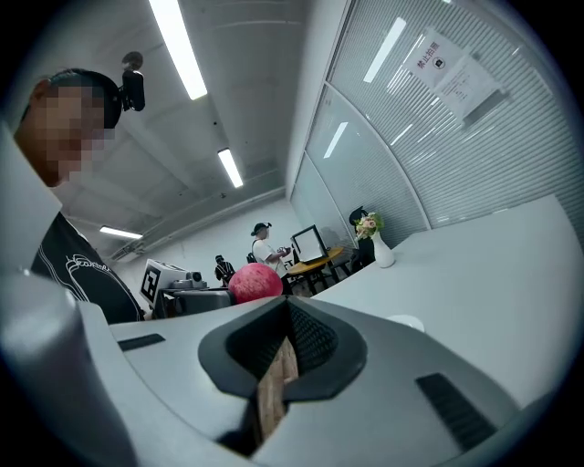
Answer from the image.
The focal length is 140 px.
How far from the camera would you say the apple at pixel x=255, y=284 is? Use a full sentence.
The depth of the apple at pixel x=255, y=284 is 16 centimetres.

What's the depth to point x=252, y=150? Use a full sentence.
In camera coordinates, point x=252, y=150 has a depth of 318 centimetres.

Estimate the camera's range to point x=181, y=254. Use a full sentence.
Point x=181, y=254 sits 373 centimetres from the camera.

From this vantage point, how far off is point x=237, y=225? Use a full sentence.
The picture puts point x=237, y=225 at a depth of 408 centimetres.

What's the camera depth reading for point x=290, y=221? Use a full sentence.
From where the picture was taken, point x=290, y=221 is about 420 centimetres away.

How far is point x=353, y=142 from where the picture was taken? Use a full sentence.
Point x=353, y=142 sits 115 centimetres from the camera.

